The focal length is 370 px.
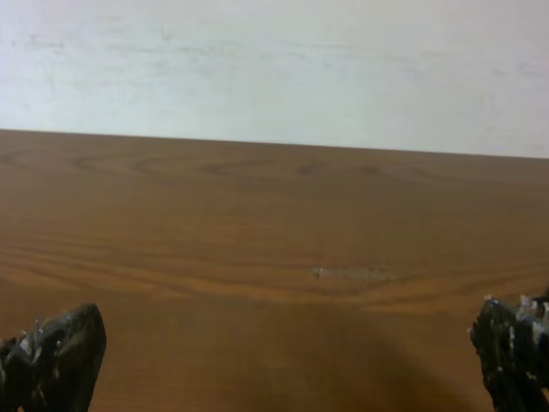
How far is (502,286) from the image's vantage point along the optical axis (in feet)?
1.12

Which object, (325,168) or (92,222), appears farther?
(325,168)

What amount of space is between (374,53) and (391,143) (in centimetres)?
14.5

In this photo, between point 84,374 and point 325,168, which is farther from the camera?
point 325,168

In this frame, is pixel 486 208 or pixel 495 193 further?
pixel 495 193

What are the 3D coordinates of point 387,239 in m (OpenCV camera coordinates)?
(0.122, 0.037, 0.399)

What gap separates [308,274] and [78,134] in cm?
48.5

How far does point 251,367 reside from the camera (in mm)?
268

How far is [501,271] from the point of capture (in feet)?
1.17

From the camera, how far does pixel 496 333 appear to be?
0.09 meters

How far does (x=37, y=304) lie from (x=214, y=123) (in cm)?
37.1

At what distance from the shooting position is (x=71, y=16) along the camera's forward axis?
529 mm

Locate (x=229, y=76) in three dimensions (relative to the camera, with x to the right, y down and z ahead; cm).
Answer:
(-6.8, -19.5, 55.8)

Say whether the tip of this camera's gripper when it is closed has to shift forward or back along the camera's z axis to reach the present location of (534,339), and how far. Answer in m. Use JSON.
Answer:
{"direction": "back", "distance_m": 0.020}

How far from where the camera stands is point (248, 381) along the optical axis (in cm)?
25.9

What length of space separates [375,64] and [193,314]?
43.1 cm

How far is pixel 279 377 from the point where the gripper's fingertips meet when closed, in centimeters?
18.8

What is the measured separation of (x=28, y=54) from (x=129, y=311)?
18.71 inches

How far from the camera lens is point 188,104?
1.916 feet

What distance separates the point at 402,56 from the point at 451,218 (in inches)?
9.83

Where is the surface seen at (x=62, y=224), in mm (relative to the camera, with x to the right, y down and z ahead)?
(-232, 21, 409)

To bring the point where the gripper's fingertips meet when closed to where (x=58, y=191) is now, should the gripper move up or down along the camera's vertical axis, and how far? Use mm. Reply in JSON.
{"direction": "up", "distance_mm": 52}

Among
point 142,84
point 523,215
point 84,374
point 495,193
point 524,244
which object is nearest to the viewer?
point 84,374

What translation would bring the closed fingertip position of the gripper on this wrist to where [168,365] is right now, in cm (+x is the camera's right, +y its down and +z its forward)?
(-7.8, 8.1, 17.4)

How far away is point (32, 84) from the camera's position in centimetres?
58.4

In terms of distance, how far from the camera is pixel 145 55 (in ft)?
1.80

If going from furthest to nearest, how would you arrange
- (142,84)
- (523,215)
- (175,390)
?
1. (142,84)
2. (523,215)
3. (175,390)
